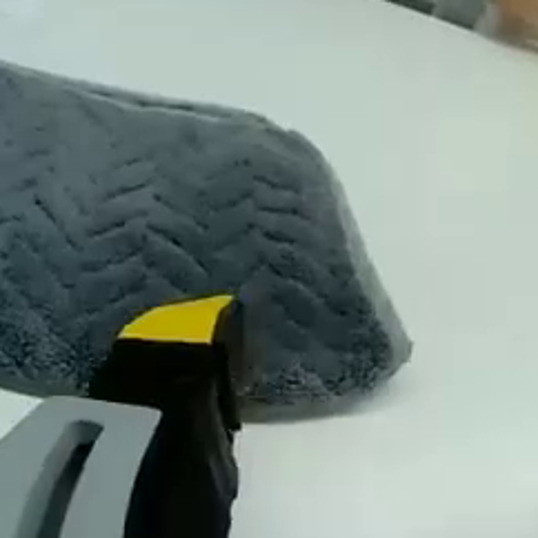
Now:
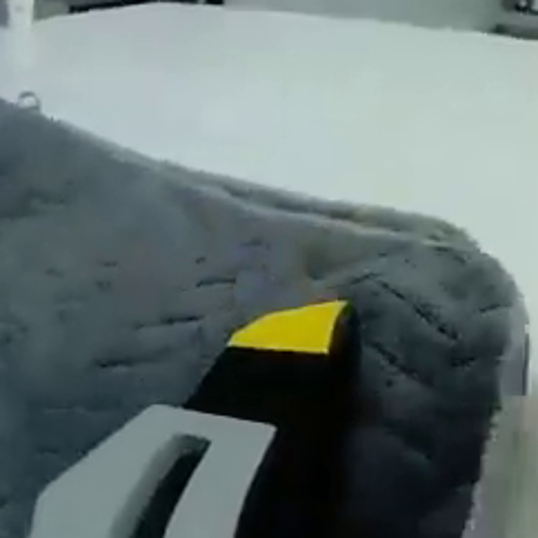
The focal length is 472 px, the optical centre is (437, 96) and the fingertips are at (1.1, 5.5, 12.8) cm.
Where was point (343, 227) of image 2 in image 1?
[192, 118]
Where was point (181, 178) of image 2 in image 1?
[53, 83]
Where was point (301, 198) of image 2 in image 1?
[153, 98]
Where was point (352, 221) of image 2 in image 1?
[194, 112]
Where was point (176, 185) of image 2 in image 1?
[58, 89]
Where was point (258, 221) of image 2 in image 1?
[138, 117]
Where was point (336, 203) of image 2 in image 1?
[180, 100]
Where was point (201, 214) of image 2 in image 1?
[92, 114]
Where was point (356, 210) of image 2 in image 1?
[195, 105]
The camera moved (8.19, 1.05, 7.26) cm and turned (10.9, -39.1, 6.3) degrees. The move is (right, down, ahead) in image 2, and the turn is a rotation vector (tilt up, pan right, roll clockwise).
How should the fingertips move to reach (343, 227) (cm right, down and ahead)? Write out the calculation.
In image 1: (192, 118)
Lens distortion: too large to triangulate
Estimated depth ≈ 16.4 cm
Right of the camera ≈ -3.4 cm
Down from the camera ≈ 4.8 cm
From the fingertips = (right, down, depth) − fingertips = (-3.4, 4.8, 16.4) − (1.1, 5.5, 12.8) = (-4.5, -0.7, 3.6) cm
Would the fingertips close on that exact spot? no
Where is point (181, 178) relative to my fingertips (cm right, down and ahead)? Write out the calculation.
In image 1: (53, 83)
Lens distortion: too large to triangulate
Estimated depth ≈ 18.3 cm
Right of the camera ≈ -11.2 cm
Down from the camera ≈ 3.6 cm
From the fingertips = (right, down, depth) − fingertips = (-11.2, 3.6, 18.3) − (1.1, 5.5, 12.8) = (-12.3, -1.9, 5.5) cm
Would the fingertips close on that exact spot? no
